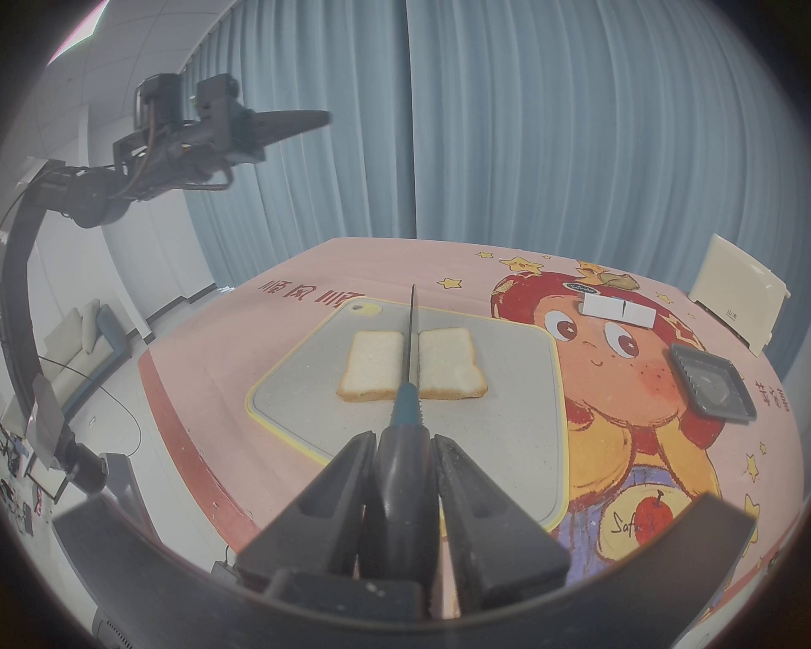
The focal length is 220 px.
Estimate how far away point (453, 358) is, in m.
0.180
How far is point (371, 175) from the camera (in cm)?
94.3
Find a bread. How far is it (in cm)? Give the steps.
Pixel: (449, 370)
Edge pixels: (420, 363), (475, 363)
Size in the image = 475 − 420 = 55 px
True size ≈ 4.6 cm
Distance = focal length × true size / size in the image = 220 × 4.6 / 55 = 18.4 cm
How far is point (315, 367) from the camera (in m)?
0.197
